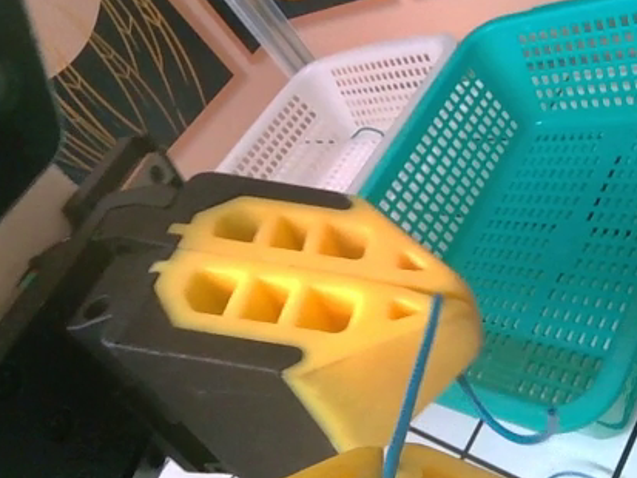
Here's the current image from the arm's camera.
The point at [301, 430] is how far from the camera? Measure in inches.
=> About 4.7 in from the camera.
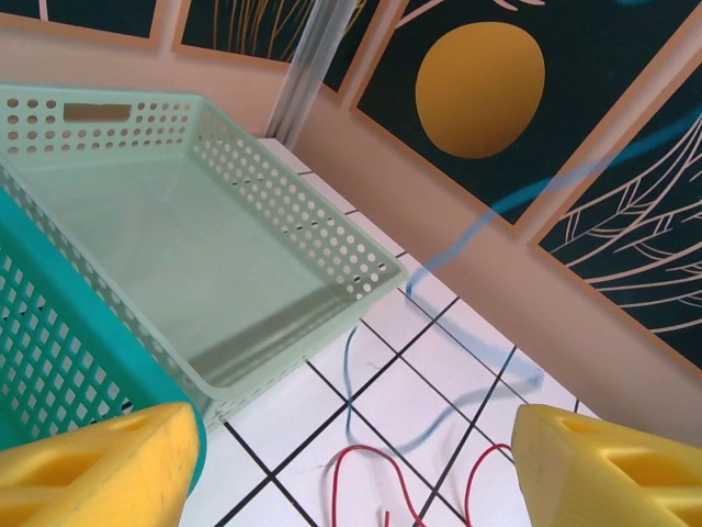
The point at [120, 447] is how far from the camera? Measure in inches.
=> About 2.8 in from the camera.
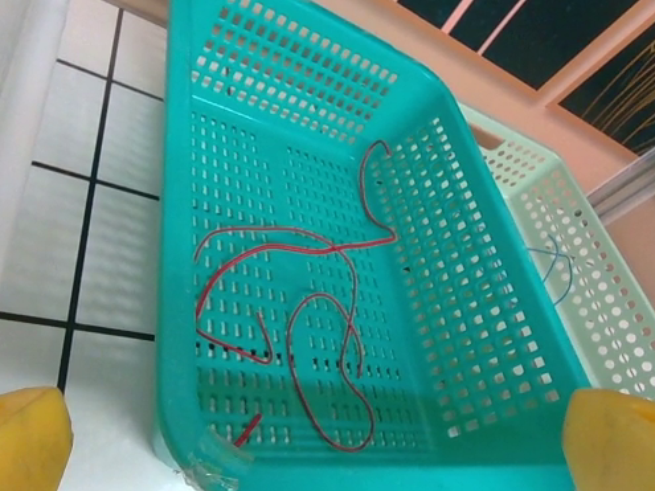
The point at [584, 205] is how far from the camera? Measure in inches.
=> About 23.4 in from the camera.
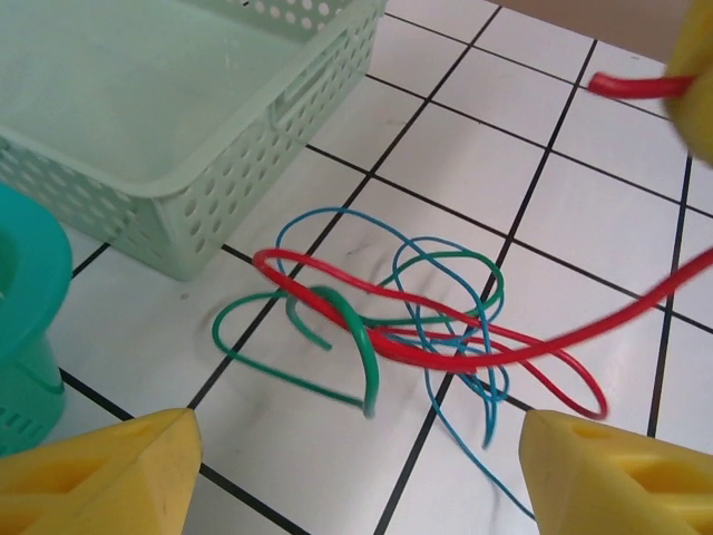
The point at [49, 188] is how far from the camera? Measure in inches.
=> About 8.2 in from the camera.
